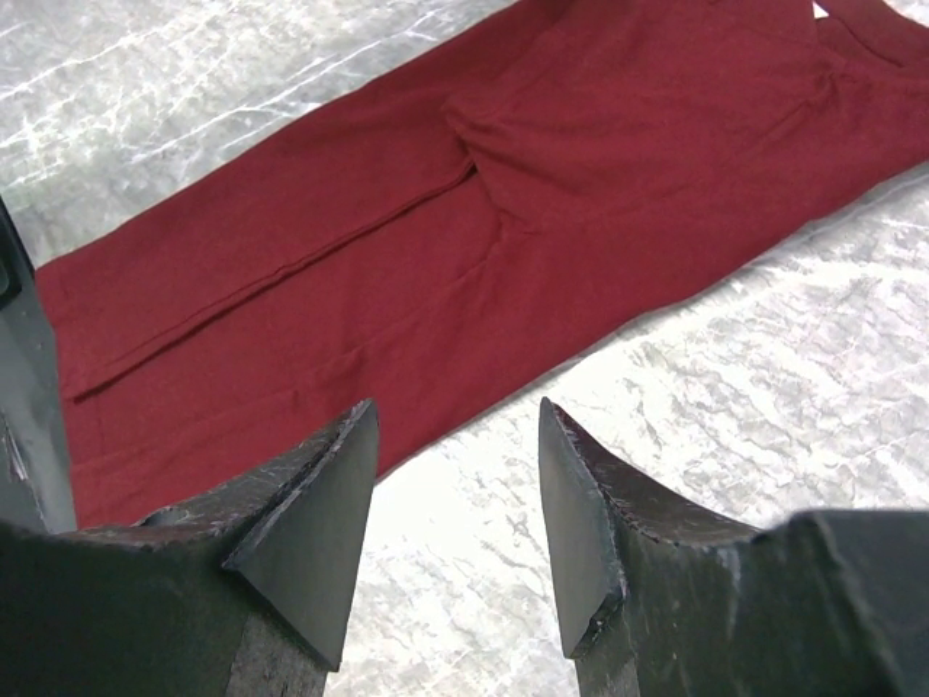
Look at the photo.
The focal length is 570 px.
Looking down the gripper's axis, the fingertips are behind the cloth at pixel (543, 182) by 0.234 m.
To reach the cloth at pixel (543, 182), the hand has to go right.
